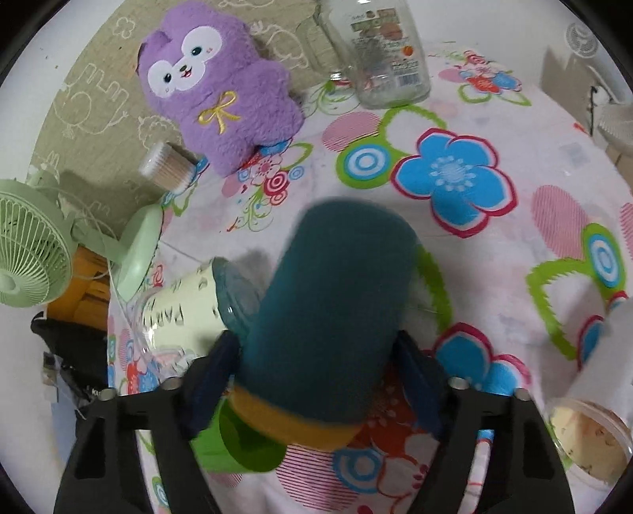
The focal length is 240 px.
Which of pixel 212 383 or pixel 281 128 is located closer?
pixel 212 383

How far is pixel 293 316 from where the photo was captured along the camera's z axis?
0.303ft

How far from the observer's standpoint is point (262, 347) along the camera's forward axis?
0.303ft

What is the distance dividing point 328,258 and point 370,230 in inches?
0.88

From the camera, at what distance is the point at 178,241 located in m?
0.26

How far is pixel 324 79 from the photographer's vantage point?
25.1cm

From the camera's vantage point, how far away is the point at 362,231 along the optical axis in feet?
0.33

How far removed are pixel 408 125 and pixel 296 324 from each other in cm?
18.3

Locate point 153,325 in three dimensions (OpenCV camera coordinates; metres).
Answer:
(-0.095, 0.032, 0.118)

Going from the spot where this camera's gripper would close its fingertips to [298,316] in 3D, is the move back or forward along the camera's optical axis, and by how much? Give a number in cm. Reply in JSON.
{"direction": "back", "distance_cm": 3.7}

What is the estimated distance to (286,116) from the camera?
21.0 centimetres

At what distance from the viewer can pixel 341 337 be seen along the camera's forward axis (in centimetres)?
8.9

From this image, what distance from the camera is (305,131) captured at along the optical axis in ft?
0.73

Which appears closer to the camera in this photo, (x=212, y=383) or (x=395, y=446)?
(x=212, y=383)

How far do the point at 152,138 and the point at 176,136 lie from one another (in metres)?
0.04

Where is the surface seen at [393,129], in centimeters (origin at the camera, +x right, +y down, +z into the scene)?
(6.6, -11.9, 17.3)

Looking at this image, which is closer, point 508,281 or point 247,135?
point 508,281

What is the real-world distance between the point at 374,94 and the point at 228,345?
0.744 ft

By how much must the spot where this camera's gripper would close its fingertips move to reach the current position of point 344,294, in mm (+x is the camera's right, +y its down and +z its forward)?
(11, -27, -36)

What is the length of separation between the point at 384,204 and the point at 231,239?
0.446 feet

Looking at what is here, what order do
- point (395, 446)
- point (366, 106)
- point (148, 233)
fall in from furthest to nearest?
1. point (148, 233)
2. point (366, 106)
3. point (395, 446)

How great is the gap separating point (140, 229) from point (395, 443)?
401mm

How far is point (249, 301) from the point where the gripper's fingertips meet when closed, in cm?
4.3

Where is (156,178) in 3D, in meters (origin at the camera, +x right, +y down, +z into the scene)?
(-0.224, -0.131, 0.275)

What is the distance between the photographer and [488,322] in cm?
10.2

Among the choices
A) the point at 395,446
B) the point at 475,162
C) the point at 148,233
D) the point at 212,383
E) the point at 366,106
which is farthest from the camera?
the point at 148,233

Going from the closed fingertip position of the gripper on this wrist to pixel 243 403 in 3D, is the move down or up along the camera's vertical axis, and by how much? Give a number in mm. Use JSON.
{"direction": "down", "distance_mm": 18}
